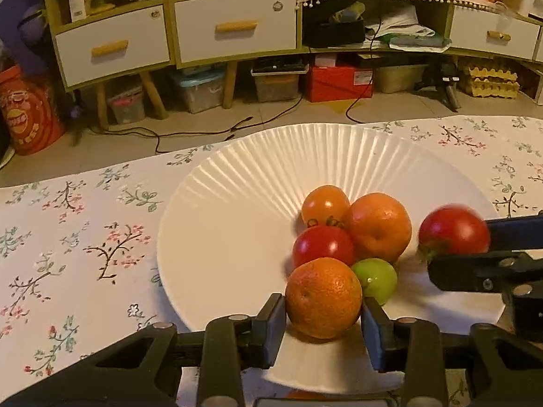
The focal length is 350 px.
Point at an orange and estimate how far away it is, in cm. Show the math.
Pixel: (323, 298)
Endpoints: (319, 258), (328, 340)
Size in the image = sqrt((328 - 319)^2 + (340 - 258)^2) = 82 px
Actual size: about 3.8 cm
Distance from the camera = focal length * actual size / size in the image = 350 * 3.8 / 82 = 16.2 cm
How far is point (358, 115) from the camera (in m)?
1.058
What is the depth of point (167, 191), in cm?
26.9
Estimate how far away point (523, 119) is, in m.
0.390
